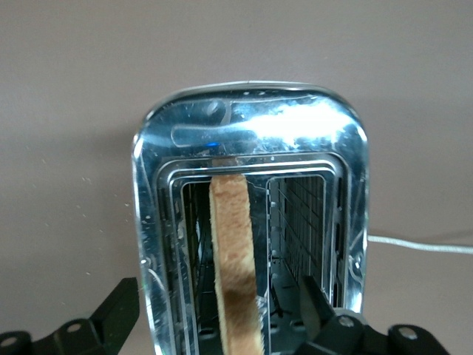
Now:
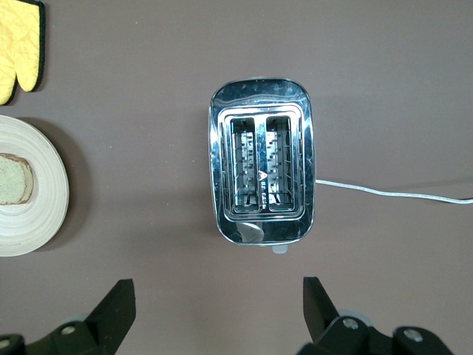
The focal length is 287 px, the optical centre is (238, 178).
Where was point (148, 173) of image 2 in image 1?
[51, 225]
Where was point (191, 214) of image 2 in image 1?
hidden
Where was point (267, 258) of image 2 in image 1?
hidden
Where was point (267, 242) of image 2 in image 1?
out of view
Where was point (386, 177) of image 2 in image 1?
[429, 224]
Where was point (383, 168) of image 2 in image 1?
[425, 210]
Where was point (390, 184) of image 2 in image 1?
[433, 233]
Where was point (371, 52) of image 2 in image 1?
[426, 24]
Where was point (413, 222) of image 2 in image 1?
[459, 283]
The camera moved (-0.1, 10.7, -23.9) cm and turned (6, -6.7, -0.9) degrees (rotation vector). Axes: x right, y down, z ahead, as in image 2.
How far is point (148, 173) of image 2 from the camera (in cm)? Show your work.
In image 1: (51, 225)
Lens distortion: small
Without the rotation = (51, 225) rotated by (-6, 6.7, 0.9) degrees = (91, 250)
Shift in y = 250 - 173 = 77 px
Pixels from centre = 250 - 178 = 72 px
Depth = (focal length * move down - pixels from centre * move ahead) / shift = (287 * 10.7 - 72 * (-23.9)) / 77 = (3070.9 - (-1720.8)) / 77 = 4791.7 / 77 = 62.2 cm
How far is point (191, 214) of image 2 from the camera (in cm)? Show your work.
In image 1: hidden, so can't triangulate
Depth ≈ 62.3 cm
